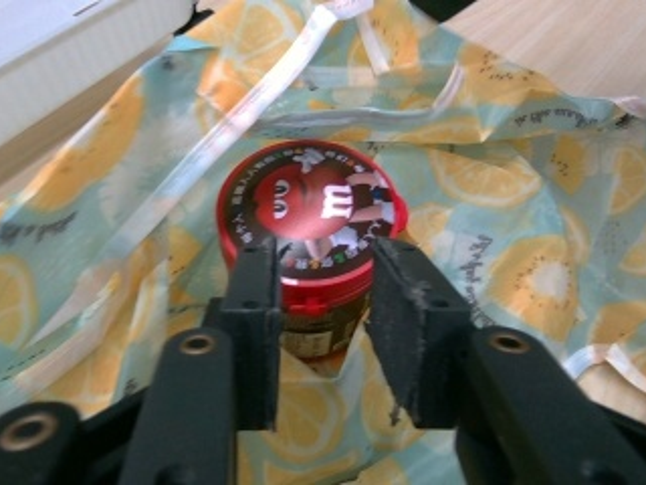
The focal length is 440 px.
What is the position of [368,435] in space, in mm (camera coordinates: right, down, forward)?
(15, 63, 145)

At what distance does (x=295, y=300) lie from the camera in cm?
13.6

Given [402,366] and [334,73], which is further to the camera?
[334,73]

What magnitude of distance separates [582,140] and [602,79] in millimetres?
157

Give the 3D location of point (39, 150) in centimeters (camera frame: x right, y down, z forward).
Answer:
(-17.6, -5.7, 25.6)

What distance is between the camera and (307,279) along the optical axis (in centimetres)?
13.4

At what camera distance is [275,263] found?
0.095 meters

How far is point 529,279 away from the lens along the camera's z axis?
0.567 ft

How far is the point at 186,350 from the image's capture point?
6.7 centimetres

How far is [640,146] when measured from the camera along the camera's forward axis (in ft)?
0.652

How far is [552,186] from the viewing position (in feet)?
0.702

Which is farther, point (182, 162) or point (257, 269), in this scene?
point (182, 162)

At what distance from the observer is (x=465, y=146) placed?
202 mm

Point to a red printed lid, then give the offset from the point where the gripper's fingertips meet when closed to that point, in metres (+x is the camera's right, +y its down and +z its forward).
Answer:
(309,217), offset (-0.006, -0.015, 0.031)

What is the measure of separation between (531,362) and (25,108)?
0.805 ft

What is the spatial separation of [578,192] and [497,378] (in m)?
0.181

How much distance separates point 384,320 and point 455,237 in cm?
10.7

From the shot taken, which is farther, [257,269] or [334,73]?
[334,73]
